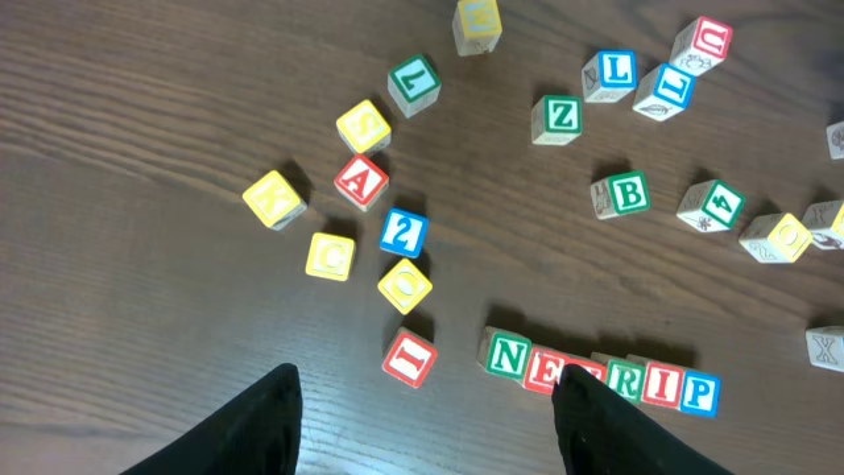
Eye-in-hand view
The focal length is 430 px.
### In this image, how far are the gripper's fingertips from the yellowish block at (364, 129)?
248 millimeters

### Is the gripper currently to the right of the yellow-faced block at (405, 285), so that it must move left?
Yes

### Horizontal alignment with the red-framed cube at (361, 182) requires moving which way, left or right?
Left

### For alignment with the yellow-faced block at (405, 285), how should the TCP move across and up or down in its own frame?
Left by 14 millimeters, then down by 93 millimeters

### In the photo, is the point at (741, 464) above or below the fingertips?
Below

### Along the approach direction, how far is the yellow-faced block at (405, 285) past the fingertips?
190 millimeters

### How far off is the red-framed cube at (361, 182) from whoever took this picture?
309 millimeters

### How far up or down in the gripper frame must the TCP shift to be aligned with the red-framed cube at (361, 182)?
Down by 28 millimeters

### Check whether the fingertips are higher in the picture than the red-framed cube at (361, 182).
No

